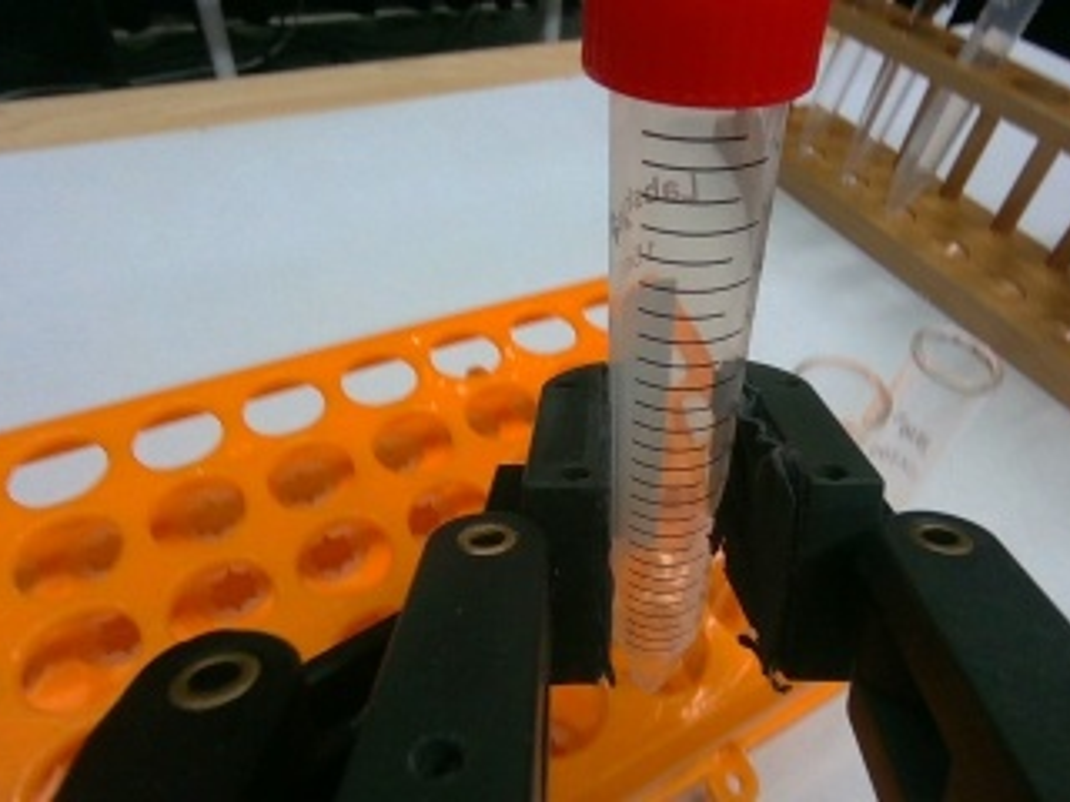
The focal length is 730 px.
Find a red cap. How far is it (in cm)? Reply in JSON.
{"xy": [713, 55], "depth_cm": 5.4}
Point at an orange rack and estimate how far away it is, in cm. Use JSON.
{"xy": [229, 502], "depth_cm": 15.0}
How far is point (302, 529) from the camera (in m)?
0.14
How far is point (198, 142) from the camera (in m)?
0.33
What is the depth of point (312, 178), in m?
0.32
